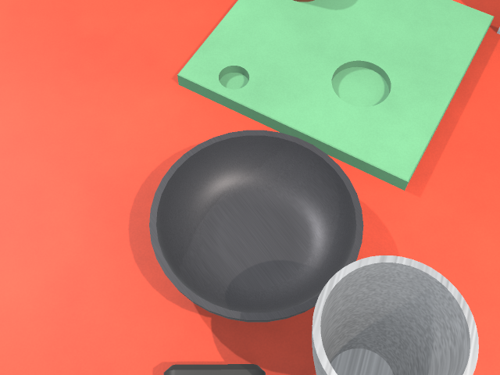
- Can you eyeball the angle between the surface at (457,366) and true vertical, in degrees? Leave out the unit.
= 5
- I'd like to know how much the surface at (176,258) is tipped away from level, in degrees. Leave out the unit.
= 50
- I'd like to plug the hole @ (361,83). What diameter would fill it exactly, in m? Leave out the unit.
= 0.03
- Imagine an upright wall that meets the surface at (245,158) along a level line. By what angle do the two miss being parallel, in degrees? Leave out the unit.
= 40
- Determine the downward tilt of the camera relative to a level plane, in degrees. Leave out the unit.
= 60
